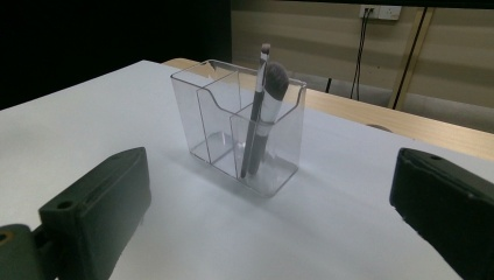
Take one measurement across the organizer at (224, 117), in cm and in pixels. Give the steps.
Actual size ≈ 13.0 cm
Edges: (181, 113), (300, 142)
Apparent size = sqrt((300 - 181)^2 + (142 - 113)^2) = 122 px
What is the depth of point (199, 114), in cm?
25.5
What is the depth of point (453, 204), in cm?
6.6
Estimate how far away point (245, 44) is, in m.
1.679
